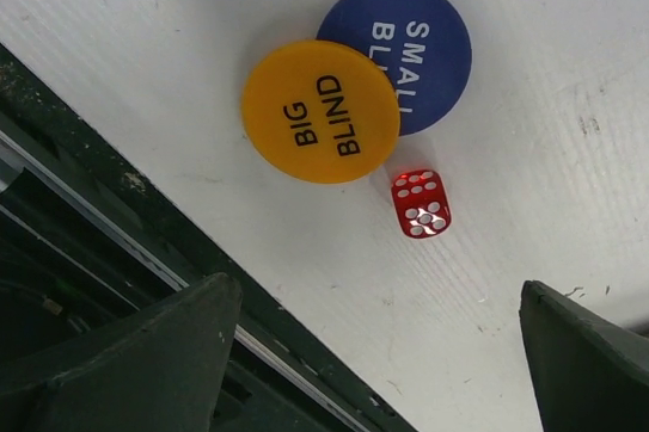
Prompt: Would you say the red die is wider than 4 cm? Reply YES or NO.
Response: NO.

